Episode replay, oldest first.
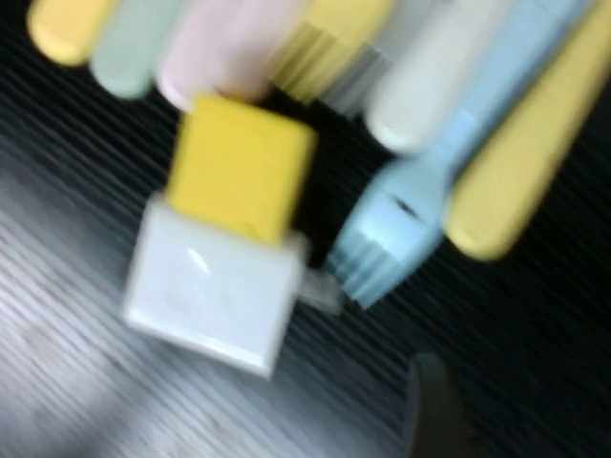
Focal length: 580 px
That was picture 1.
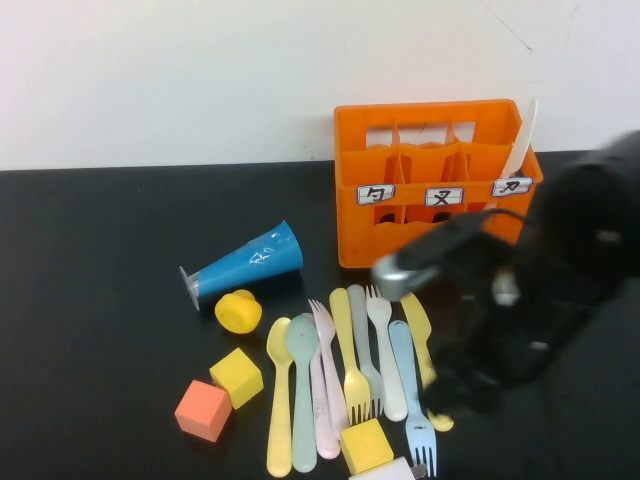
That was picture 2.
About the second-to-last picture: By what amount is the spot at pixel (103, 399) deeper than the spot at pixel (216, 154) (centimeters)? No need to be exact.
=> About 6 cm
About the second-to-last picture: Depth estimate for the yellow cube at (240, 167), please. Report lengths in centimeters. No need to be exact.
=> About 18 cm
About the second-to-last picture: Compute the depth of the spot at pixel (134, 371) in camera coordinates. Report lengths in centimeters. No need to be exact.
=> About 24 cm
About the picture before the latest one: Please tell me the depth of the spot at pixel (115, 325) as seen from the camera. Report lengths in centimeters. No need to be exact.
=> About 24 cm
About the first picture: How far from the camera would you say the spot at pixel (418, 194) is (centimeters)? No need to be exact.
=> About 21 cm
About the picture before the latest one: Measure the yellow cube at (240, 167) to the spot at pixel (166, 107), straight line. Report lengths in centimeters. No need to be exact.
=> About 5 cm
